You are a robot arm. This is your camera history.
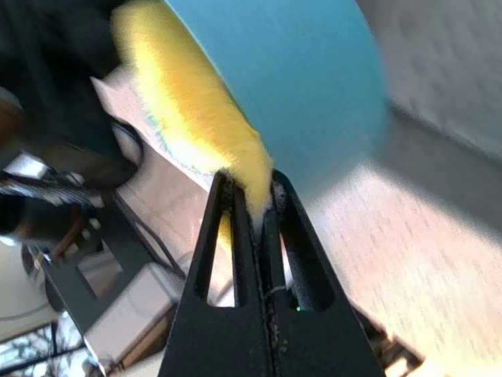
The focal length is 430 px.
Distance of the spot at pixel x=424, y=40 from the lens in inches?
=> 20
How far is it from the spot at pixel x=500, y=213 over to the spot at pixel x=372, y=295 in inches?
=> 4
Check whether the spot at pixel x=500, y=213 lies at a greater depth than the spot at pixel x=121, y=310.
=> No.
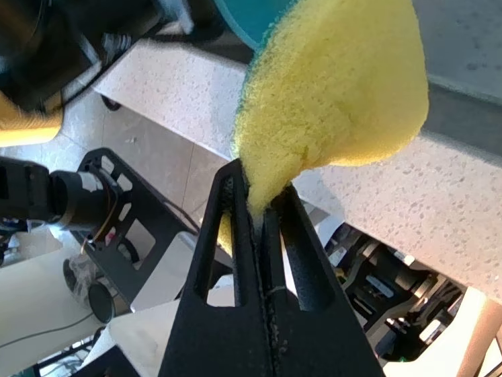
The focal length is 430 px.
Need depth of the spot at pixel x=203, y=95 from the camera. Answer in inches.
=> 19
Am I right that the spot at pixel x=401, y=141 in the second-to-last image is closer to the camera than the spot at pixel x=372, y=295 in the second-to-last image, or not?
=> No.
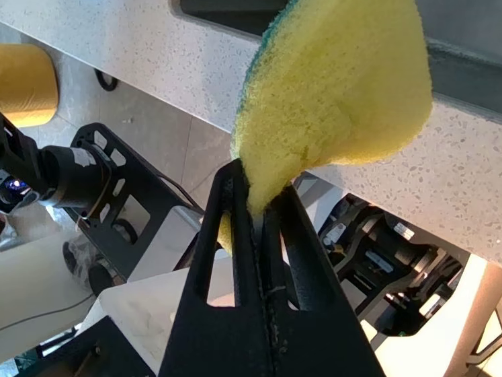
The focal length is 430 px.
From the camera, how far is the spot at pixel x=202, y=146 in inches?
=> 67
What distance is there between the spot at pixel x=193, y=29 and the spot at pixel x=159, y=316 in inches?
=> 12
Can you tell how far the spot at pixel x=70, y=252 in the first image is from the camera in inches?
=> 22
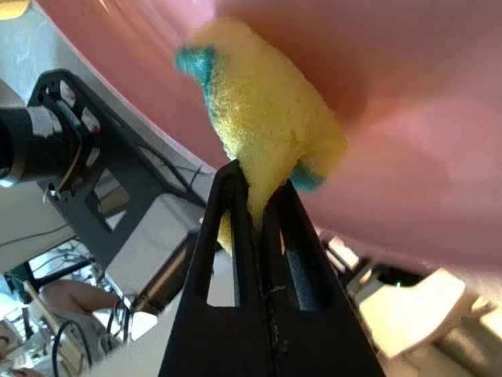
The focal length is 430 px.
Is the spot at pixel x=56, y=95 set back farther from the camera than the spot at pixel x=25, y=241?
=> No.
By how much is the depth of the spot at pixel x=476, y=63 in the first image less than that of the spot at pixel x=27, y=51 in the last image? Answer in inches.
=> 67
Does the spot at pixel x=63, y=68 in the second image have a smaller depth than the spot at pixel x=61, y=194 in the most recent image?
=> Yes.
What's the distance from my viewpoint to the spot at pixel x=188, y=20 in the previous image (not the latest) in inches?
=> 18
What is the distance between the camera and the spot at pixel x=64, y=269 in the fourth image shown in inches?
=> 87
